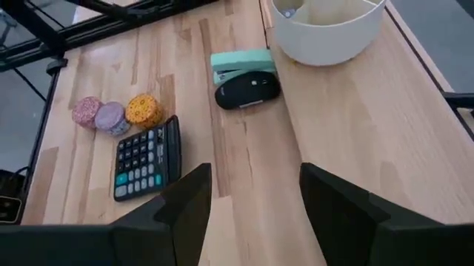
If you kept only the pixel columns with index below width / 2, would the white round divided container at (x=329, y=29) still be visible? no
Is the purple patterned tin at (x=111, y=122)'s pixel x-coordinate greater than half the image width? no
